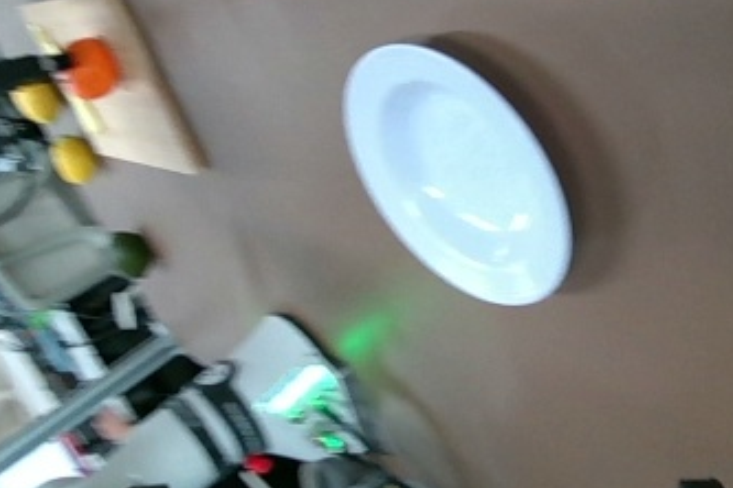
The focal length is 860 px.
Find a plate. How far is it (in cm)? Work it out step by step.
Pixel: (458, 174)
Endpoints: (368, 56), (548, 295)
Size in pixels = sqrt((548 - 368)**2 + (295 - 56)**2) = 299 px
Actual size ~ 21.6 cm
Distance from the camera = focal length * actual size / size in pixels = 860 * 21.6 / 299 = 62.1 cm
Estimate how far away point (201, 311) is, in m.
1.399
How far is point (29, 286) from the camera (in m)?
2.180
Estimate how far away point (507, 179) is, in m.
0.620
